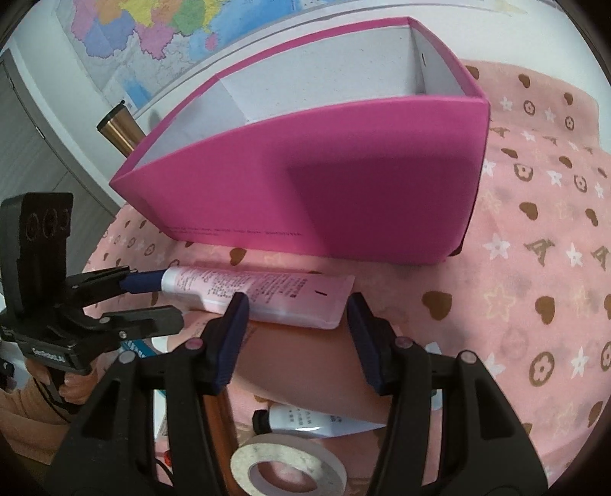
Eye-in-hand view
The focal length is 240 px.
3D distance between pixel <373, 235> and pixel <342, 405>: 8.4 cm
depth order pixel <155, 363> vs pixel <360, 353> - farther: Pixel <360, 353>
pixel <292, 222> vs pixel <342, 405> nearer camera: Pixel <342, 405>
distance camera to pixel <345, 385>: 8.7 cm
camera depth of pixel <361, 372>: 9.0 cm
